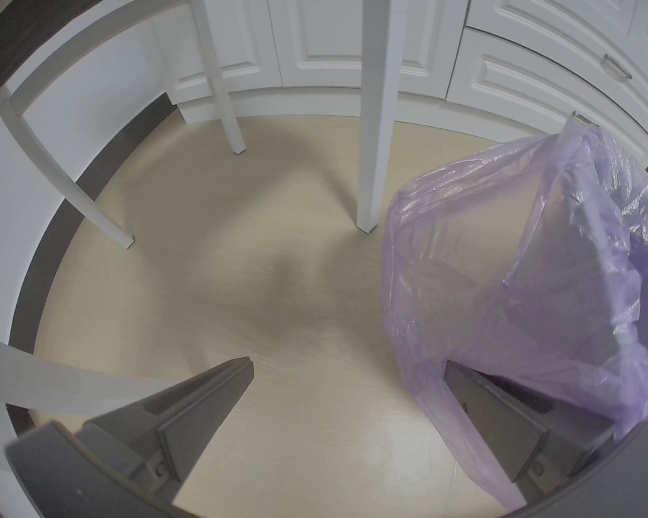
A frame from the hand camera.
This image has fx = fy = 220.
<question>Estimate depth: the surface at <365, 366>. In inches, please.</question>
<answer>That's 9.6 inches.</answer>
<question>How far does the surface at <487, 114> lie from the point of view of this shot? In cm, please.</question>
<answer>37.9 centimetres, roughly.</answer>
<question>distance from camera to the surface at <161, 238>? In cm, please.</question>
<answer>Its depth is about 37.6 centimetres.</answer>
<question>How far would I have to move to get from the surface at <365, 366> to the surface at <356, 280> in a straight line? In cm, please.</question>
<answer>Approximately 11.6 centimetres.</answer>
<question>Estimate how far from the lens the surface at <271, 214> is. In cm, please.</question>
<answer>Close to 36.9 centimetres.</answer>
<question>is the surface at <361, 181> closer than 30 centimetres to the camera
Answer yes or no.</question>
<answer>yes</answer>
